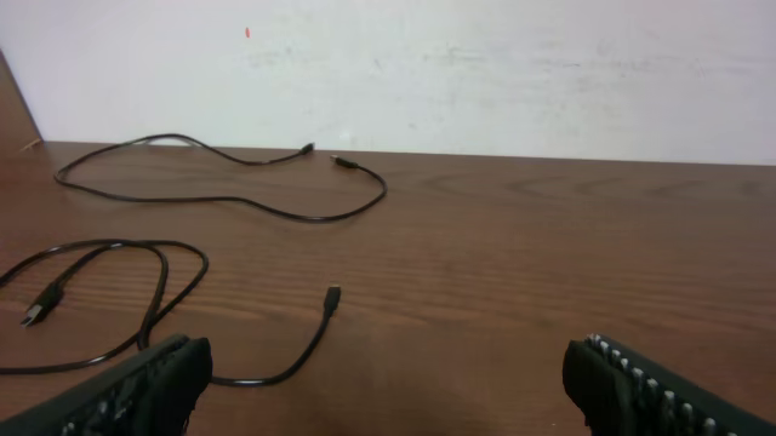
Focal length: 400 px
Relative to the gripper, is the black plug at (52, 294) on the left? yes
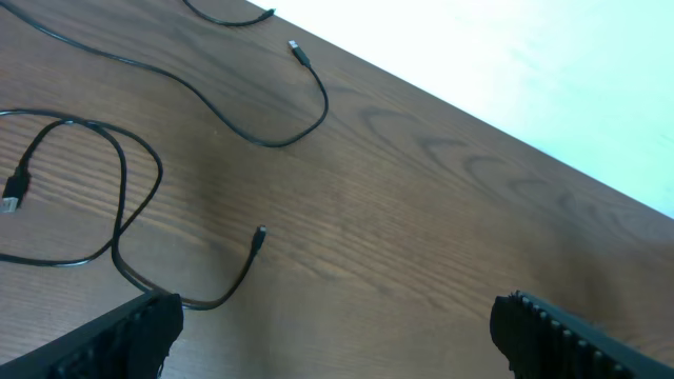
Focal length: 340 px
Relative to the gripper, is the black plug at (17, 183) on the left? yes
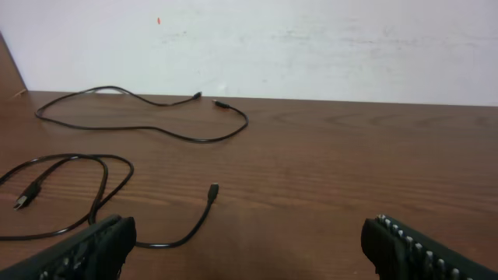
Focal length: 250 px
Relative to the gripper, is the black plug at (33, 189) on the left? yes
